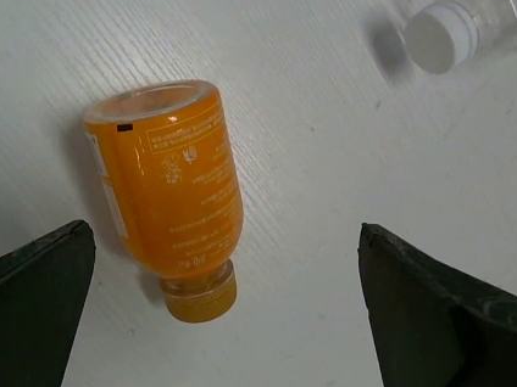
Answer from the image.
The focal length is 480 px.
[request] Determine where the orange plastic bottle lies with respect to the gripper's fingertips, reporting x, y, z in centimetres with camera axes x right, y down, z forward.
[reply] (-2.8, -3.4, 4.4)
